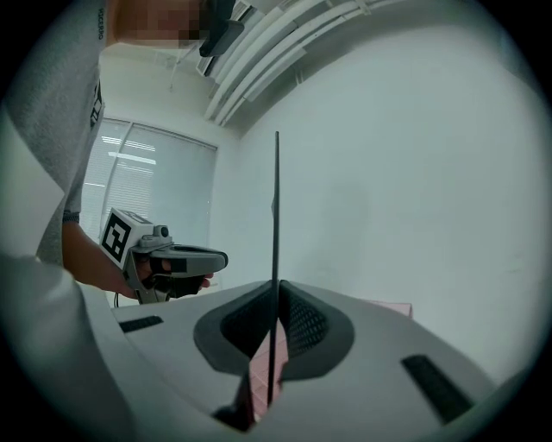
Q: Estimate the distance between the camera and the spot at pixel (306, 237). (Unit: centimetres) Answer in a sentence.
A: From the viewpoint of this photo, the spot at pixel (306, 237) is 71.3 centimeters away.
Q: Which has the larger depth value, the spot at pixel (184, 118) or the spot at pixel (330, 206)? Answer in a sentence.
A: When the spot at pixel (184, 118) and the spot at pixel (330, 206) are compared by camera distance, the farther is the spot at pixel (184, 118).
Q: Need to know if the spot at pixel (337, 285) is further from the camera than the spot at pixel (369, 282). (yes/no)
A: Yes
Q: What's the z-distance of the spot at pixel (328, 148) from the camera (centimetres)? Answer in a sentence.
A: The z-distance from the camera to the spot at pixel (328, 148) is 66.7 centimeters.
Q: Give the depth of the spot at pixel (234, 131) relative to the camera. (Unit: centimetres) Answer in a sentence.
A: Seen from the camera, the spot at pixel (234, 131) lies at a depth of 153.5 centimeters.
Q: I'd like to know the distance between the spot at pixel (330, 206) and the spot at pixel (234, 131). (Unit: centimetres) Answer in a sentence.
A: From the spot at pixel (330, 206) to the spot at pixel (234, 131) it is 166.0 centimeters.
